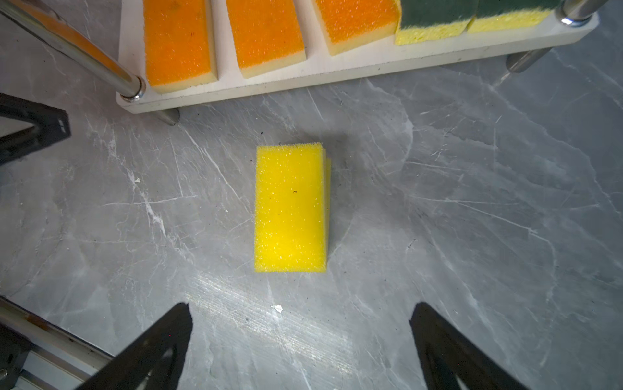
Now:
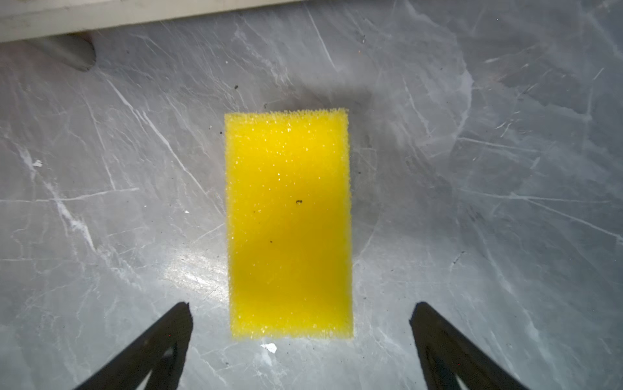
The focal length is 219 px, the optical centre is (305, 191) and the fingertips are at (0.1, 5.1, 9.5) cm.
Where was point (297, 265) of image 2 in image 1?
[293, 228]
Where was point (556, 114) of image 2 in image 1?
[472, 145]
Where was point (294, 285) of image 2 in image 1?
[291, 239]
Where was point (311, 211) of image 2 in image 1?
[302, 197]
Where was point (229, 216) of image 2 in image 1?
[256, 201]
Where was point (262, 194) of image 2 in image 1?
[275, 187]
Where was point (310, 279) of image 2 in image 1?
[300, 236]
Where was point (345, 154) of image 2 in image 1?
[321, 165]
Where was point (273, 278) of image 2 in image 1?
[279, 235]
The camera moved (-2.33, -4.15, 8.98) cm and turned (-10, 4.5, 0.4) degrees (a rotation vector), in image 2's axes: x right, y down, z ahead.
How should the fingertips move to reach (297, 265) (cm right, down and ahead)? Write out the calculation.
Same point in image 1: (293, 228)
Lens distortion: small
Without the rotation = (293, 228) rotated by (10, -4.5, -0.4) degrees = (276, 190)
Disparity in y = 190 − 265 = -75 px
Pixels from centre = 190 − 191 = -1 px
Depth = (focal length × move down − pixels from centre × move ahead) / disparity = (219 × (-4.15) − (-1) × 8.98) / (-75) = (-908.85 − (-8.98)) / (-75) = -899.87 / (-75) = 12.0 cm
Right of the camera ≈ -0.4 cm
Down from the camera ≈ 3.8 cm
Offset = (right, down, depth) − fingertips = (-0.4, 3.8, 12.0) − (0.1, 5.1, 9.5) = (-0.5, -1.3, 2.5) cm
Is that point where the fingertips would close? no
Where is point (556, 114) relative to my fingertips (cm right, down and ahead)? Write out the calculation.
Same point in image 1: (472, 145)
Lens distortion: small
Without the rotation = (472, 145) rotated by (10, -4.5, -0.4) degrees = (454, 106)
Disparity in x = 454 − 556 = -102 px
Pixels from centre = 454 − 305 = 149 px
Depth = (focal length × move right − pixels from centre × move ahead) / disparity = (219 × (-2.33) − 149 × 8.98) / (-102) = (-510.27 − 1338.02) / (-102) = -1848.29 / (-102) = 18.1 cm
Right of the camera ≈ 20.9 cm
Down from the camera ≈ -5.9 cm
Offset = (right, down, depth) − fingertips = (20.9, -5.9, 18.1) − (0.1, 5.1, 9.5) = (20.8, -11.0, 8.6) cm
Is that point where the fingertips would close? no
